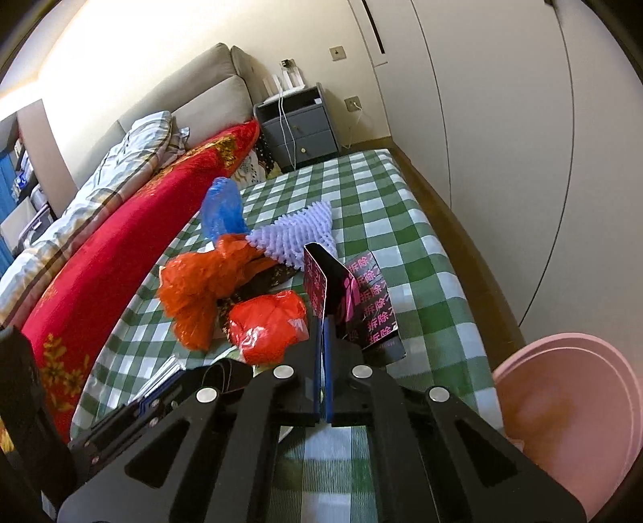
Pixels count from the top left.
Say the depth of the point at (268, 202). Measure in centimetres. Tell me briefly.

Roughly 46.5 centimetres.

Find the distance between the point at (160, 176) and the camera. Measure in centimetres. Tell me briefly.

Roughly 69.1 centimetres from the viewpoint.

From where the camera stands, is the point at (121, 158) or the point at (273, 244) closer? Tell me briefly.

The point at (273, 244) is closer.

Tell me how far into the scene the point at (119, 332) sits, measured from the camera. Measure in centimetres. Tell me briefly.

29.0 centimetres.

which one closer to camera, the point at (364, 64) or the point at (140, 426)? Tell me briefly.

Should be the point at (140, 426).

